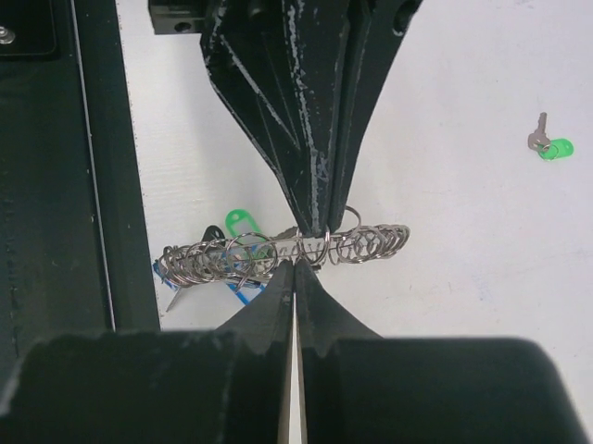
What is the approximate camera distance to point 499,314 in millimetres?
360

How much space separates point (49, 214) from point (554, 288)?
1.589ft

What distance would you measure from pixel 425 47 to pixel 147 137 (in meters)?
0.31

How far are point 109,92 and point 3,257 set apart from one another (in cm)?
15.9

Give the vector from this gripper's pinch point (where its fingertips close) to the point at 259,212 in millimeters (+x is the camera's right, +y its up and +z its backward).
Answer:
(-32, 31, -173)

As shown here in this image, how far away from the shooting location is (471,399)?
3.0 cm

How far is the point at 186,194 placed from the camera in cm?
31.1

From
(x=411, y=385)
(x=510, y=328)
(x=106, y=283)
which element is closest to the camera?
(x=411, y=385)

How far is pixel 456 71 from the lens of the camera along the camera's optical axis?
0.40 m

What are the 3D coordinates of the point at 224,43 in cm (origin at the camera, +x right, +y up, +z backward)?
(-2.5, 6.4, -12.4)

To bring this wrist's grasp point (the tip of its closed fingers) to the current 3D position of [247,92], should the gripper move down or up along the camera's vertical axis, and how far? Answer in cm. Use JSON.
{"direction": "up", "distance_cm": 7.1}

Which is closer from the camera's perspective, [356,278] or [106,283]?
[106,283]

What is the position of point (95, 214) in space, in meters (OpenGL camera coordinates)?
(-0.164, 0.010, -0.292)

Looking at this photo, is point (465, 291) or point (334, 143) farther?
point (465, 291)

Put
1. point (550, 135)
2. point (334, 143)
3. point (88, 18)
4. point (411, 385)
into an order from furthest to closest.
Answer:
point (550, 135)
point (88, 18)
point (334, 143)
point (411, 385)

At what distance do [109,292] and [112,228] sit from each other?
5.2 centimetres

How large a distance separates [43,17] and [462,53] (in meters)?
0.41

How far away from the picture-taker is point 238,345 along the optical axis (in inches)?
1.41

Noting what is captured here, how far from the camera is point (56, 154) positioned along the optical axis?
0.29 metres

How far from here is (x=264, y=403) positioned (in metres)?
0.05

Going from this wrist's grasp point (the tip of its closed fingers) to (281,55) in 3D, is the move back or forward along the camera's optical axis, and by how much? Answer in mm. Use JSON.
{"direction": "back", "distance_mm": 31}

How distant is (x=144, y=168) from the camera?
307 mm

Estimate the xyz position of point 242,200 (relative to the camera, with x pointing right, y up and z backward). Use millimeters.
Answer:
(-49, 24, -321)

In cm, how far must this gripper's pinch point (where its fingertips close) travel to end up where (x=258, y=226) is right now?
17.5

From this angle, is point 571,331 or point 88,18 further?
point 571,331

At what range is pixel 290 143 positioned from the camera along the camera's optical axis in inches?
5.22

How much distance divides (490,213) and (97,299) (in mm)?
379
